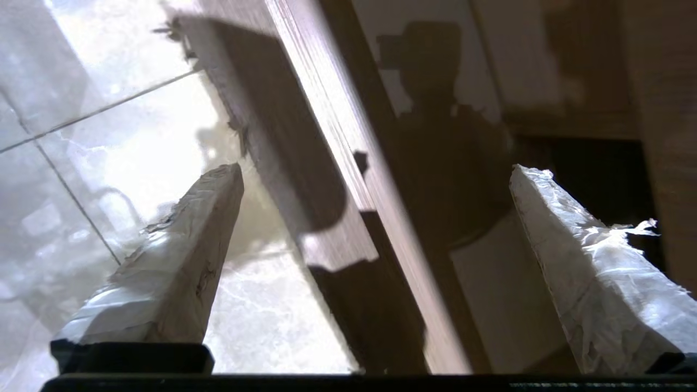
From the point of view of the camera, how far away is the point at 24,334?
0.464 meters

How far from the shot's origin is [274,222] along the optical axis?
1.723 feet

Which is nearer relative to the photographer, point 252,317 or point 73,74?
point 73,74

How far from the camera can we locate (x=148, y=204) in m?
0.477

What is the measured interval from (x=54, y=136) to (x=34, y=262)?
0.167 meters

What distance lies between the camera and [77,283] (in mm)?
470

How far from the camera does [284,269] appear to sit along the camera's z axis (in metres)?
0.537

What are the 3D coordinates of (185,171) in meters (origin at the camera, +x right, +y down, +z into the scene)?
(-0.225, -0.034, 0.482)

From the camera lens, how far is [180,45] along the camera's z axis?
17.94 inches

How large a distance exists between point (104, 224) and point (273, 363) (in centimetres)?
32.3

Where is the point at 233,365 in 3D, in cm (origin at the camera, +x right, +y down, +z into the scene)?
(-18.0, 26.3, 54.3)

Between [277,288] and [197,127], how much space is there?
0.859 ft

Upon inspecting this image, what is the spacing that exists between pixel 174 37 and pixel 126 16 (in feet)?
0.191

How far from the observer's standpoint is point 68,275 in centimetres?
46.7

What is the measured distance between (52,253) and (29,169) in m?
0.112

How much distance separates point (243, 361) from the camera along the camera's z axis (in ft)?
1.793

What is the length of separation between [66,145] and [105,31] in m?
0.151

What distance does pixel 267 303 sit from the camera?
54.0 centimetres

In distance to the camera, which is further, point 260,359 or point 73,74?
point 260,359

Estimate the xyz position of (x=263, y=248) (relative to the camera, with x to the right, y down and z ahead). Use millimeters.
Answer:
(-127, 78, 524)
